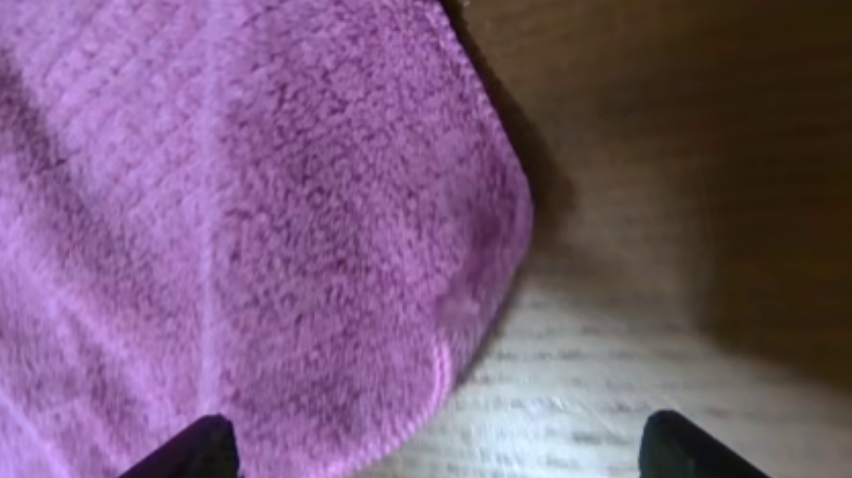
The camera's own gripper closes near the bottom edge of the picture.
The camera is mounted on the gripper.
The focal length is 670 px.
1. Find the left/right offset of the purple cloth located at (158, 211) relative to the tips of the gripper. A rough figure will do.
left: 69 millimetres
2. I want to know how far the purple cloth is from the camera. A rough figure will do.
165 millimetres
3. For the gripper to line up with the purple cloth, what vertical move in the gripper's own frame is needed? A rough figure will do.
up: 5 millimetres
